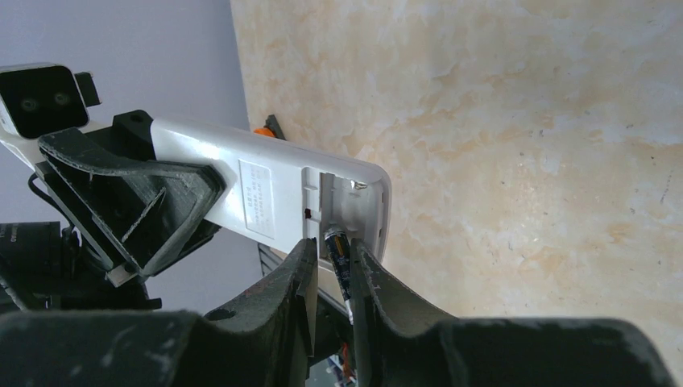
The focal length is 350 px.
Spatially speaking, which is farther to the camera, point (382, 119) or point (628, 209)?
point (382, 119)

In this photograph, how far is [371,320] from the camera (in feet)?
0.218

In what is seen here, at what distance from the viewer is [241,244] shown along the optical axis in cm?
76.5

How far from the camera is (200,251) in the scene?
707mm

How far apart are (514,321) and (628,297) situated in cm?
23.5

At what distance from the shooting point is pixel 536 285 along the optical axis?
0.826 feet

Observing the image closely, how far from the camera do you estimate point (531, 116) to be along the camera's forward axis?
0.746ft

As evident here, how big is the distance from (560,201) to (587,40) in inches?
3.76

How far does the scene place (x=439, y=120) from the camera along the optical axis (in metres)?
0.290

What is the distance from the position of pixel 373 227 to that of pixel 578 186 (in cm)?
15.5

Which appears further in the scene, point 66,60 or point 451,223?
point 66,60

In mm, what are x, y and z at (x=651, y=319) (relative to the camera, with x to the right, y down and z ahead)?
(178, 71, 198)

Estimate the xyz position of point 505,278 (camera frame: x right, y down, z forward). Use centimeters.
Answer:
(12.9, 6.5, 27.3)

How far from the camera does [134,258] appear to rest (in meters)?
0.194

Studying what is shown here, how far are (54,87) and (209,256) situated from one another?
1.791 ft

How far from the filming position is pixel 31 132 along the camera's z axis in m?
0.218

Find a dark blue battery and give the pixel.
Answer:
(341, 262)

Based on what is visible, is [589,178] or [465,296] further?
[465,296]

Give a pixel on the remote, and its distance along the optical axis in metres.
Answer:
(275,188), 0.152 metres
